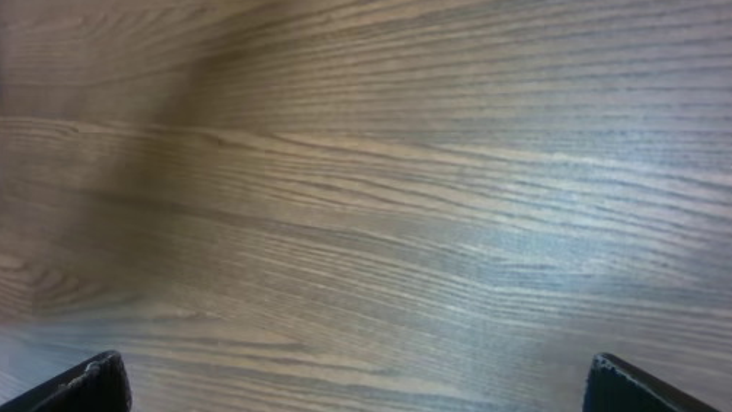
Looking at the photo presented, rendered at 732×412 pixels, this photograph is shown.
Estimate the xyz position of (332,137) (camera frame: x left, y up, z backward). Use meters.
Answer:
(0.027, 0.055, -0.378)

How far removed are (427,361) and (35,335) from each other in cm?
42.8

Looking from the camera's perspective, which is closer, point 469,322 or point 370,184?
point 469,322

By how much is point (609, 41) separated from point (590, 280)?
6.06 inches

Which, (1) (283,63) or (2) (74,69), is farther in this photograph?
(2) (74,69)

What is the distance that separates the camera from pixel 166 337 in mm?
419

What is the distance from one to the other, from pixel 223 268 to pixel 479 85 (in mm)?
256

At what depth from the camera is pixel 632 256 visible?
11.27 inches

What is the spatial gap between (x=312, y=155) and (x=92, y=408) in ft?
1.022

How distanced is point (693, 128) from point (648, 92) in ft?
0.110

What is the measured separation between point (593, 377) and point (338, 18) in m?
0.359

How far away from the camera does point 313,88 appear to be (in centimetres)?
39.1

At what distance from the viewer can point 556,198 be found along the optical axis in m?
0.307

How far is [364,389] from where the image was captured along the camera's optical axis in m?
0.341

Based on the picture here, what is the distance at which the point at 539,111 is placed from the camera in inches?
12.54

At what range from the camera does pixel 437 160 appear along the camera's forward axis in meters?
0.342

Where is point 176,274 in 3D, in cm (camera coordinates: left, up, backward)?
(17.2, -6.2, -42.4)

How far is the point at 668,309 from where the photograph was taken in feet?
0.905

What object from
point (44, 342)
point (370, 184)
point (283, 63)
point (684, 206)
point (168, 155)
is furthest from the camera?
point (44, 342)

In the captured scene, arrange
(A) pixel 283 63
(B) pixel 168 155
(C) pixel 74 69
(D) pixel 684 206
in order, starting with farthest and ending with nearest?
(C) pixel 74 69 > (B) pixel 168 155 > (A) pixel 283 63 > (D) pixel 684 206

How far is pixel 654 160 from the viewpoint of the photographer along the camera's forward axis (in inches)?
11.35

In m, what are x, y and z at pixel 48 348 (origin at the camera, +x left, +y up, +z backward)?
(0.331, -0.149, -0.479)
